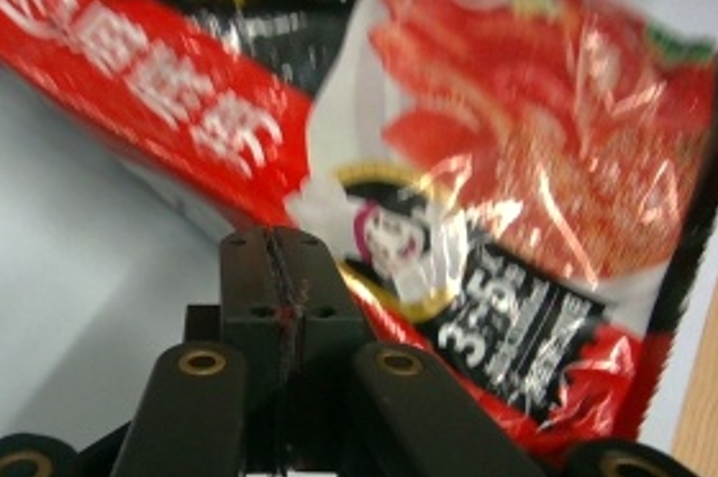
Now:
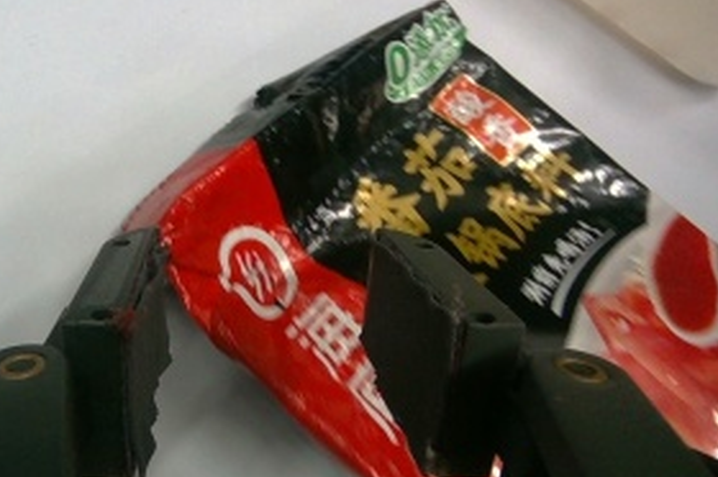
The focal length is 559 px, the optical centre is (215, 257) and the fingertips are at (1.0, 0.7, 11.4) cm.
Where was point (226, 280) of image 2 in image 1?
out of view
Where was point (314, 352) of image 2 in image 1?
[88, 55]
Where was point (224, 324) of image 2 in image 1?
out of view
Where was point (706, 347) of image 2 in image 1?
[491, 9]
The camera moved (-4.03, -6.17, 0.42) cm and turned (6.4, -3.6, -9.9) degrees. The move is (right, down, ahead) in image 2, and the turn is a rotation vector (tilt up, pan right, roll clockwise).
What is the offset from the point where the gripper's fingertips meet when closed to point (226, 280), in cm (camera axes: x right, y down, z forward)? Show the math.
Same point in image 1: out of view, so can't triangulate
Estimated depth ≈ 13.8 cm
Right of the camera = (x - centre x) × depth / focal length = (226 - 215) × 13.8 / 559 = 0.3 cm
Down from the camera = (y - centre y) × depth / focal length = (280 - 257) × 13.8 / 559 = 0.6 cm
From the fingertips = (right, down, depth) - fingertips = (0.3, 0.6, 13.8) - (1.0, 0.7, 11.4) = (-0.7, -0.1, 2.4) cm
Would closing now pinch that exact spot? no
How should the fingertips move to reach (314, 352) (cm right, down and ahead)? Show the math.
Same point in image 1: (88, 55)
Lens distortion: small
Corrected for the turn = (88, 55) rotated by (-6.4, 3.6, 9.9) degrees = (158, 110)
Shift in y = 110 - 352 = -242 px
Pixels from centre = 110 - 257 = -147 px
Depth = (focal length × move down - pixels from centre × move ahead) / shift = (559 × (-6.17) - (-147) × 0.42) / (-242) = (-3449.03 - (-61.74)) / (-242) = -3387.29 / (-242) = 14.0 cm
Right of the camera = (x - centre x) × depth / focal length = (314 - 215) × 14.0 / 559 = 2.5 cm
Down from the camera = (y - centre y) × depth / focal length = (352 - 257) × 14.0 / 559 = 2.4 cm
From the fingertips = (right, down, depth) - fingertips = (2.5, 2.4, 14.0) - (1.0, 0.7, 11.4) = (1.5, 1.7, 2.6) cm
Would closing now pinch that exact spot? no
